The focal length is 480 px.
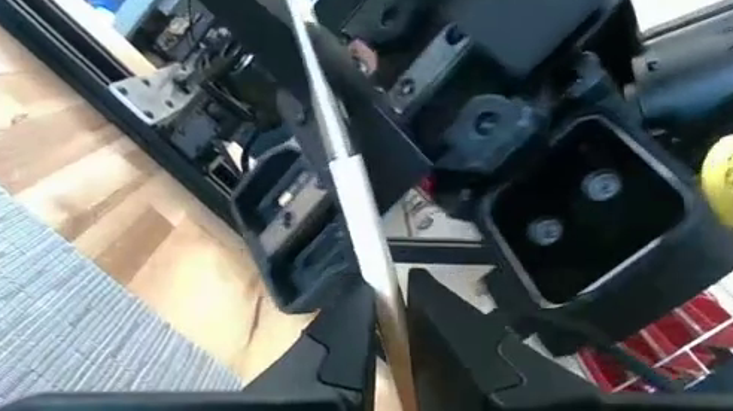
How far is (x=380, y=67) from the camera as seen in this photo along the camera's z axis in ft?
0.488

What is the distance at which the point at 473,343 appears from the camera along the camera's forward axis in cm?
7.2

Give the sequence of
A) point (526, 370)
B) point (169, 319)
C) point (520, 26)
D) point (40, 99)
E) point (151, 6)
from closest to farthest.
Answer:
1. point (526, 370)
2. point (520, 26)
3. point (169, 319)
4. point (40, 99)
5. point (151, 6)

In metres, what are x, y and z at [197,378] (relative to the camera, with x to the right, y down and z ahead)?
(-0.107, 0.110, 0.298)

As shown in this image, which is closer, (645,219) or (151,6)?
(645,219)

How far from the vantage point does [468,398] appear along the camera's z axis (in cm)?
6.8

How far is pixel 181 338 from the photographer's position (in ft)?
1.019

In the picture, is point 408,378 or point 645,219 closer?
point 408,378

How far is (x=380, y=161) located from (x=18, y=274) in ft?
0.760

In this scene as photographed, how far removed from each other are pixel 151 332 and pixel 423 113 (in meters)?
0.239

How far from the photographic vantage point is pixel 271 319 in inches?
16.27

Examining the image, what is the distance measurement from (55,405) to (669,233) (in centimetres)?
13.4

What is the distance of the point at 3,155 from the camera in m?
0.302

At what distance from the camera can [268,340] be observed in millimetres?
388

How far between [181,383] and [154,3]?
2.289m

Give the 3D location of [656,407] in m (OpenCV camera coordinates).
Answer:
(0.021, 0.014, 0.035)

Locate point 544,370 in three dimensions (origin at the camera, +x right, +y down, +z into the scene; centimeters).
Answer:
(2.3, 2.2, 6.4)

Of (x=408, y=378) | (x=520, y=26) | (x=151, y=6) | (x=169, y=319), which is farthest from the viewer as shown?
(x=151, y=6)

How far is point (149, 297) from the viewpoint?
316mm

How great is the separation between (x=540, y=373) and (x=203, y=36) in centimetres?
43.6

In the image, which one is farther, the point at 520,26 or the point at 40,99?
the point at 40,99

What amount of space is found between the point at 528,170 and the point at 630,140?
26mm

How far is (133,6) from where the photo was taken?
2.149 metres
